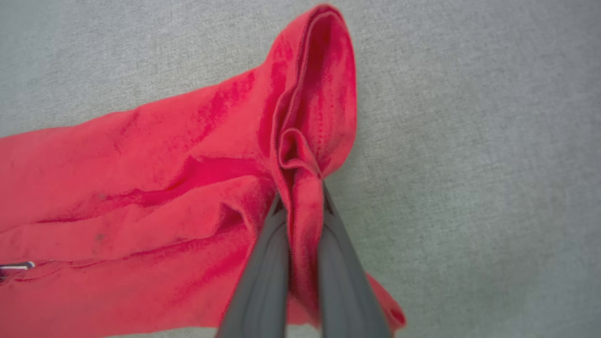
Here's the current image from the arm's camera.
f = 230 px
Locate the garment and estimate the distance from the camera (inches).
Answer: (141, 183), 5.7 in
